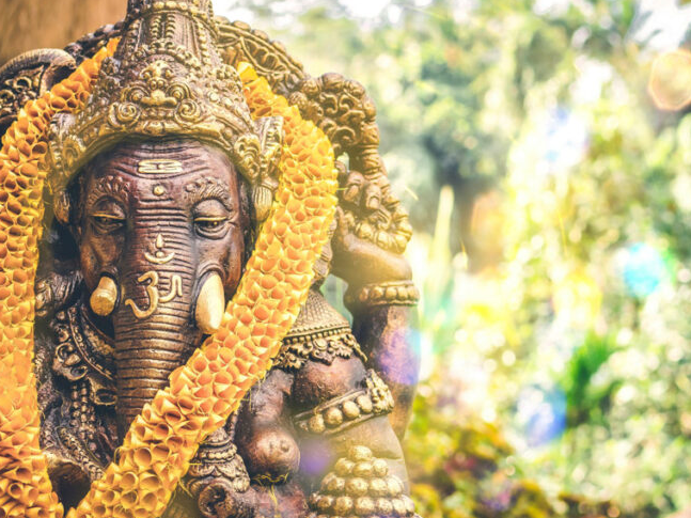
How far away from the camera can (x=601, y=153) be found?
895cm

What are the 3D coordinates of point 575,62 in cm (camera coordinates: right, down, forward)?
(385, -330, 1260)

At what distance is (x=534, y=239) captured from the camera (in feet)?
26.6

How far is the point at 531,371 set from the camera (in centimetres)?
743

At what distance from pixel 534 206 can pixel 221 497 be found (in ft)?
22.9

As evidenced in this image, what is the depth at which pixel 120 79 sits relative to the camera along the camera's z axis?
1746mm

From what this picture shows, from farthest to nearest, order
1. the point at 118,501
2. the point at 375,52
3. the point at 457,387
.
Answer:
the point at 375,52
the point at 457,387
the point at 118,501

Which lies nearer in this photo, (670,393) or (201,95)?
(201,95)

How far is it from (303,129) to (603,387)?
525 centimetres

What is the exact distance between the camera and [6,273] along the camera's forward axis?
1.75 m

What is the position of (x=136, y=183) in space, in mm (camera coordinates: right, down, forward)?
(-474, -172, 1683)

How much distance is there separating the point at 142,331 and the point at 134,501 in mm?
367

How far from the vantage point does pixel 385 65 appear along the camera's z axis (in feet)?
56.8

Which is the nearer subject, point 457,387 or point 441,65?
point 457,387

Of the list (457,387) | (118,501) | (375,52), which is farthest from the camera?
(375,52)

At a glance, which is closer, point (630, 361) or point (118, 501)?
point (118, 501)

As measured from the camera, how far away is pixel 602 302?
8523 mm

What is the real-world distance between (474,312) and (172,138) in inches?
240

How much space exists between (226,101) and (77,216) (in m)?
0.46

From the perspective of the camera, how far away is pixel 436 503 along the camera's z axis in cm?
338

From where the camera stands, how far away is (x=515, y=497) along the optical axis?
395 cm

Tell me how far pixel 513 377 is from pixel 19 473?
6.33 meters

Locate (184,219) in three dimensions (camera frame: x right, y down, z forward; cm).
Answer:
(-37, -9, 169)
